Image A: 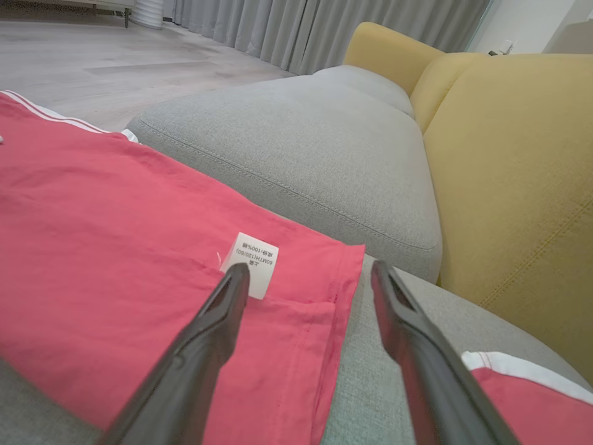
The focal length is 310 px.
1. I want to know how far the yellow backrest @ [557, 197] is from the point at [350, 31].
3208 mm
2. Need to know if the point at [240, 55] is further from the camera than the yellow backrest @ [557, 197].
yes
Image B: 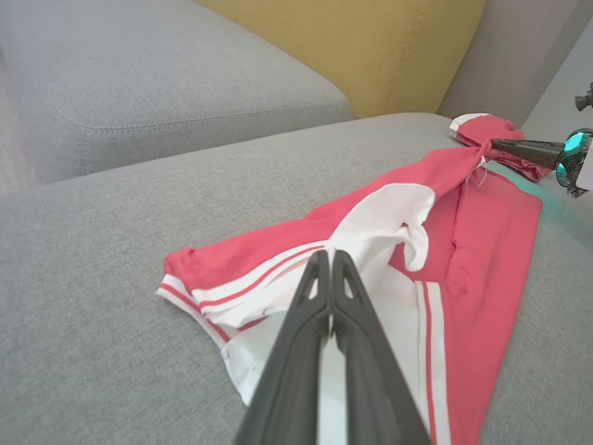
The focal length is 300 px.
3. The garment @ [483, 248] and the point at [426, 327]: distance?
115 mm
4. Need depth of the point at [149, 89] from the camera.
465 mm
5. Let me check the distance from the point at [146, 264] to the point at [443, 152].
330 mm
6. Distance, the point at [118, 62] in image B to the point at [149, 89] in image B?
94 mm
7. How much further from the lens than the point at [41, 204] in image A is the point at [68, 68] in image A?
1260 mm
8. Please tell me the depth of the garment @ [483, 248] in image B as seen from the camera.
252 mm
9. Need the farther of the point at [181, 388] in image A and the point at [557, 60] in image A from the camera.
the point at [557, 60] in image A
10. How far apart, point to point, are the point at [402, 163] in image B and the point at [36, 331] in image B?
359 mm
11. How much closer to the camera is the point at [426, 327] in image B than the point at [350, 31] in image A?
2822 mm
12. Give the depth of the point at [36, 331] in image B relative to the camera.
164 mm
